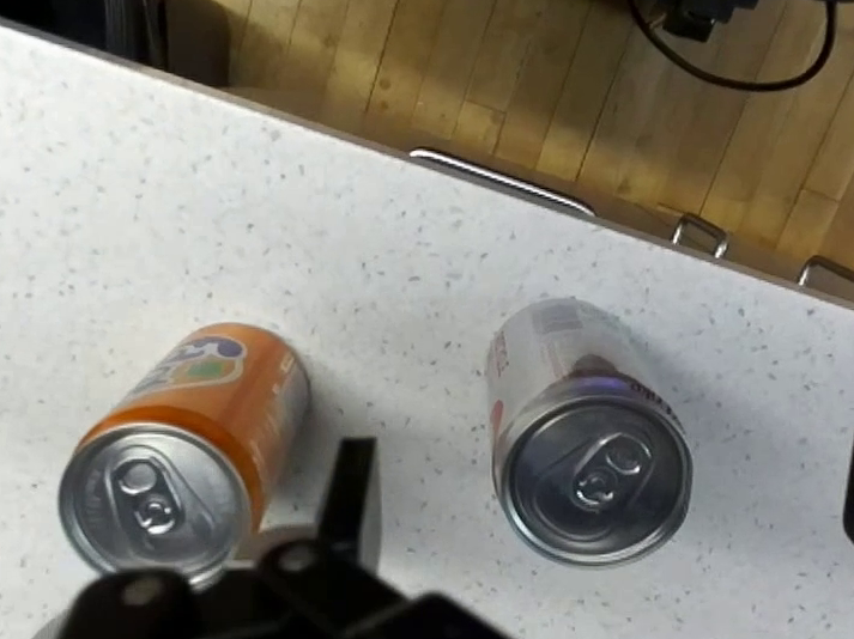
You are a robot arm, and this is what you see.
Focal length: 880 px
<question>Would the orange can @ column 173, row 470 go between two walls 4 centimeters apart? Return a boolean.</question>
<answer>False</answer>
